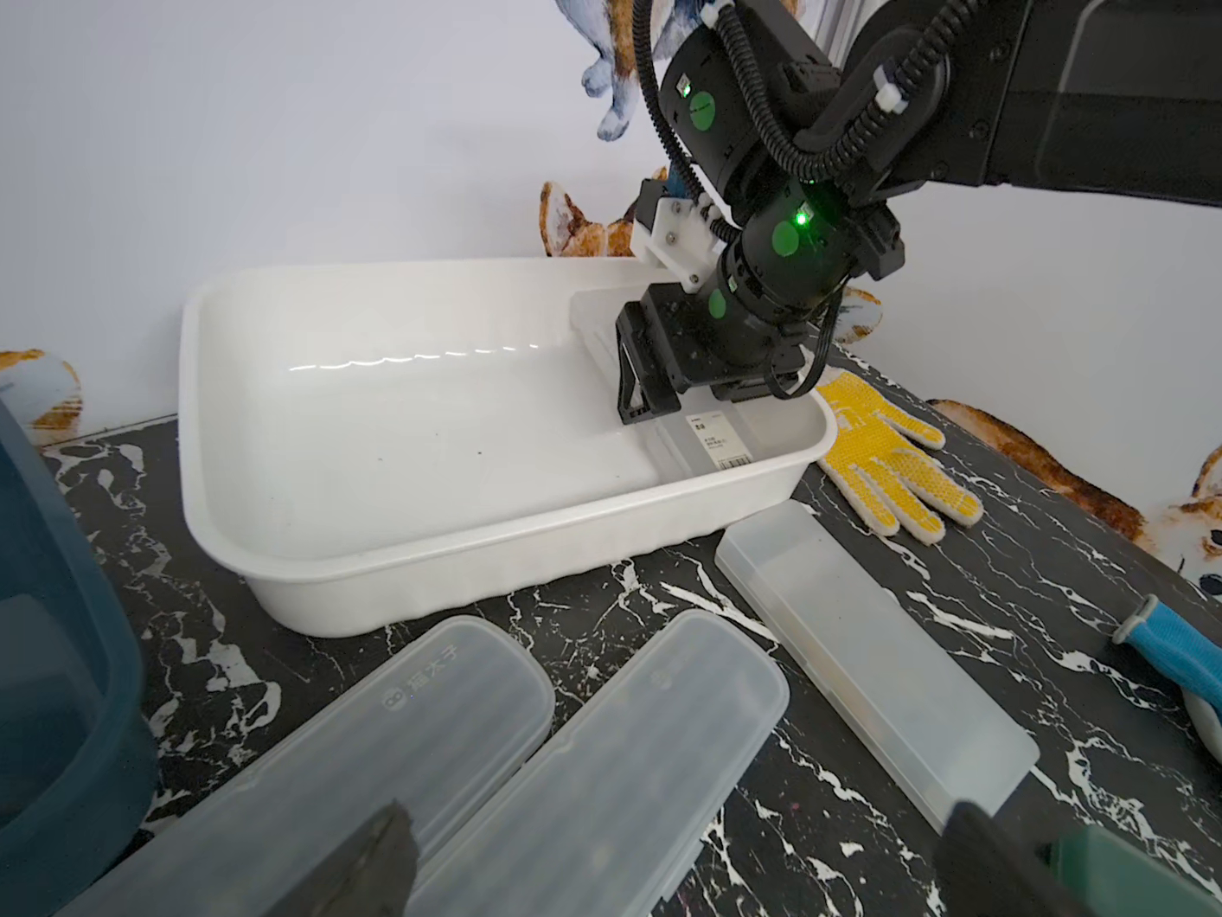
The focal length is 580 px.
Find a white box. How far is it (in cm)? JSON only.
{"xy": [501, 541], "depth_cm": 26.1}
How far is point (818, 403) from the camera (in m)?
0.389
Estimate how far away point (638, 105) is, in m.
0.502
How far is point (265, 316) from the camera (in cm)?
35.7
